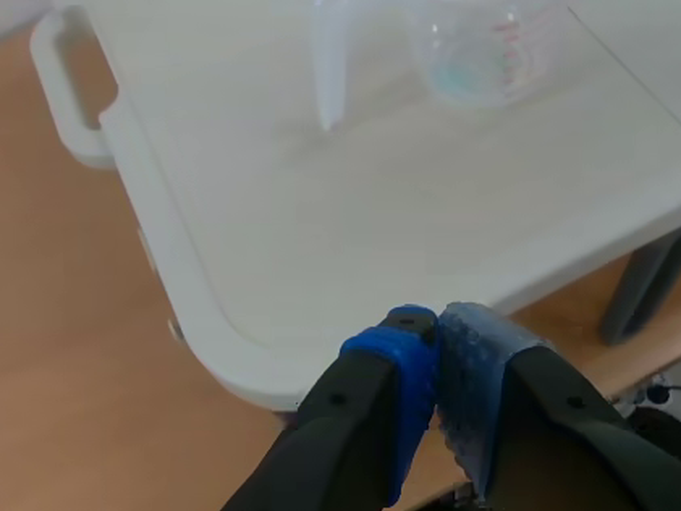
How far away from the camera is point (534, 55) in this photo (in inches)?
12.81

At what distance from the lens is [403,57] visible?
38.0 centimetres

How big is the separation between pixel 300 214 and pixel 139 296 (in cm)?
31.7

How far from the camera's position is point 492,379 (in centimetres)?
10.4

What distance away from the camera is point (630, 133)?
32.6cm

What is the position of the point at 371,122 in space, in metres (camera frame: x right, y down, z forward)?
(0.017, -0.073, 0.360)

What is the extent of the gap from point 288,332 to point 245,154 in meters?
0.112

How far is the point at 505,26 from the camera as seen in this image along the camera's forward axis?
30.0 cm

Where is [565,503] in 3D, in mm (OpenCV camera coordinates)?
(30, 34, 81)

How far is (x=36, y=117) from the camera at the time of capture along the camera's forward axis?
0.740 metres

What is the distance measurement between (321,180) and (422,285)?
0.084 metres

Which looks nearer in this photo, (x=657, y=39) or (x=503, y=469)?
(x=503, y=469)

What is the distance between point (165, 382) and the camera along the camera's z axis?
55.3 cm

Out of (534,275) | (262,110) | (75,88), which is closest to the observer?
(534,275)

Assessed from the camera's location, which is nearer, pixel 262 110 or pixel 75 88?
pixel 262 110

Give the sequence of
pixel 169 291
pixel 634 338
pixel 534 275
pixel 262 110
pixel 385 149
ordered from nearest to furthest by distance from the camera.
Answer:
1. pixel 534 275
2. pixel 169 291
3. pixel 385 149
4. pixel 262 110
5. pixel 634 338

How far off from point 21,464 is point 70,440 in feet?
0.149

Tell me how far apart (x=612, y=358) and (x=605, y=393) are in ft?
0.096

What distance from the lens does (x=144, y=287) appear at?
0.604 metres

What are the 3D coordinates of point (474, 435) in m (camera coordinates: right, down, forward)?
(0.024, 0.032, 0.111)

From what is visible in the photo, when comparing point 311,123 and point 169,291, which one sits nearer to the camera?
point 169,291

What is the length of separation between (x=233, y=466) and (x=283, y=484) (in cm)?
46.2

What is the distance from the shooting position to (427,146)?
0.345 meters
